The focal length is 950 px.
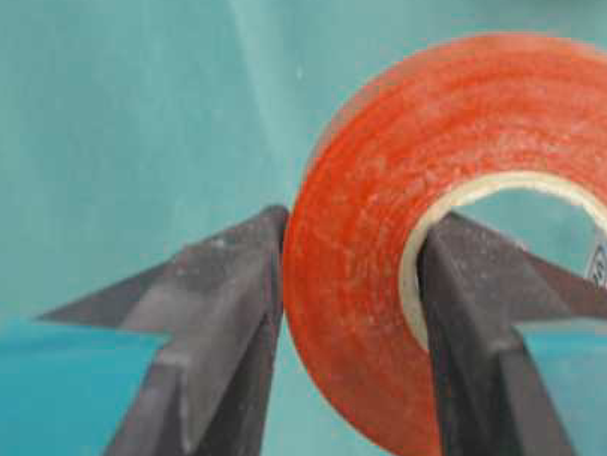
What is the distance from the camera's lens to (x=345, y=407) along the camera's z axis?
14.2cm

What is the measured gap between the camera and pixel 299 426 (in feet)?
1.12

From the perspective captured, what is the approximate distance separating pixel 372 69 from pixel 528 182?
190mm

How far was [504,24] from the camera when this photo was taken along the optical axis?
1.020ft

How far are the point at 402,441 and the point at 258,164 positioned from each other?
189 mm

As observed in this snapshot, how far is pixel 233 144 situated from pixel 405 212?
195 mm

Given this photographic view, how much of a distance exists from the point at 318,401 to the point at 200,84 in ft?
0.39

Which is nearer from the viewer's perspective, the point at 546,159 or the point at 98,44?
the point at 546,159

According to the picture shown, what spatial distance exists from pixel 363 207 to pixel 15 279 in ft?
0.15

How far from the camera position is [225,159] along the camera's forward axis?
32.2 cm

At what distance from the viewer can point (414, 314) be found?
0.14 m

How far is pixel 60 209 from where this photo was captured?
0.33 meters

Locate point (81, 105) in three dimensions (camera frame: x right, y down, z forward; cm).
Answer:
(-7.4, -4.1, 32.0)

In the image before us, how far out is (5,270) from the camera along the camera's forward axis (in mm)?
333

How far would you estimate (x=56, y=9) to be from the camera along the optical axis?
313 millimetres

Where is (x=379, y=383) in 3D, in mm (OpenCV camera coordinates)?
(11, 23, 140)

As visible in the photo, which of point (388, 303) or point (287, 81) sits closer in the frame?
point (388, 303)

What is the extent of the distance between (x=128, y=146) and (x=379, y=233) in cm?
20.4

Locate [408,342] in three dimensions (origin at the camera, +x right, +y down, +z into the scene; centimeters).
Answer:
(1.5, 1.7, 13.8)

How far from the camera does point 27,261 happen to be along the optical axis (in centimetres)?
33.2

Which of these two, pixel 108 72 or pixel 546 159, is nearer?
pixel 546 159
